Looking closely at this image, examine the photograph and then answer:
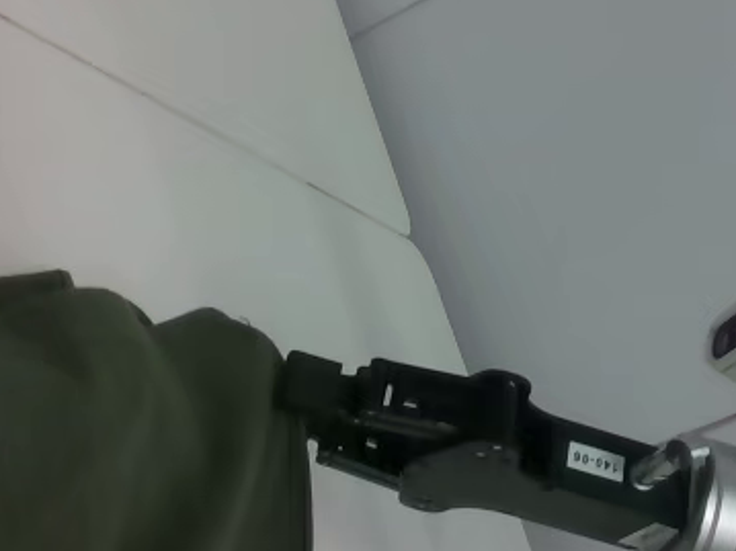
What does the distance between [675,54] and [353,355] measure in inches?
13.64

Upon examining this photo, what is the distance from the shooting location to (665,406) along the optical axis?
83.2cm

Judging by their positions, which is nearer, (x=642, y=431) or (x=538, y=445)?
(x=538, y=445)

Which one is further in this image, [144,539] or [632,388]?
[632,388]

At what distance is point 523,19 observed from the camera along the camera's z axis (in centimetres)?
90.7

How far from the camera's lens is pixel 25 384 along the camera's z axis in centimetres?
37.9

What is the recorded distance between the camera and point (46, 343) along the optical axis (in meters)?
0.40

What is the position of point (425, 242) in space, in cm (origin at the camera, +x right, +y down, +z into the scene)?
(4.2, -2.4, 91.7)

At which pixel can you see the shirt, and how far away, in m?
[29, 531], 0.354 m

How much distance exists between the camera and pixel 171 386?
1.449 feet

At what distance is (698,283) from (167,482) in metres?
0.51

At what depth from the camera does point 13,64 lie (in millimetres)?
487

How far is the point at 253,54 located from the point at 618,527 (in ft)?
1.27

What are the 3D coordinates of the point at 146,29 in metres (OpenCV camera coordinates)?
(-0.107, -0.120, 0.613)

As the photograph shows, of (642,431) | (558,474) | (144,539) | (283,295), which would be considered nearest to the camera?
(144,539)

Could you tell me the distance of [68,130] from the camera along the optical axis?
504 millimetres

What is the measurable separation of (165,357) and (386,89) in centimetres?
52.8

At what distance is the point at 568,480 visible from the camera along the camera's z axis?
1.524 feet
